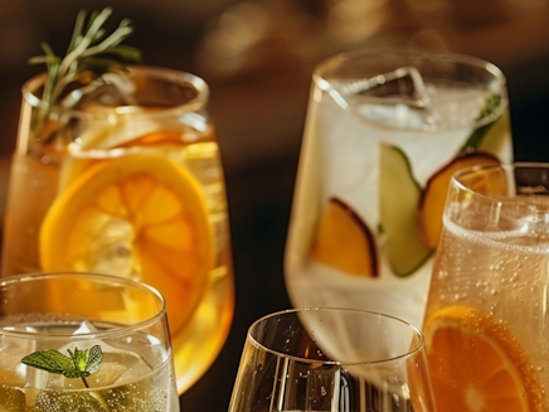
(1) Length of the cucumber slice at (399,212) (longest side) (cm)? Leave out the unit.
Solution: 4.3
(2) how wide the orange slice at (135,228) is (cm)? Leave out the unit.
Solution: 5.4
